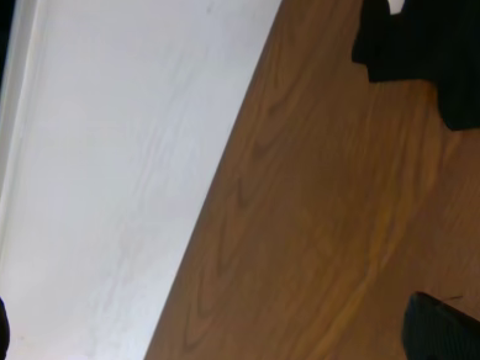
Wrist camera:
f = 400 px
the black knit short-sleeved shirt at (479,36) alignment move from the tool axis (cm) ... right: 26.9 / up: 3.9
fingertip plane to the black knit short-sleeved shirt at (479,36) (cm) ... 34.2
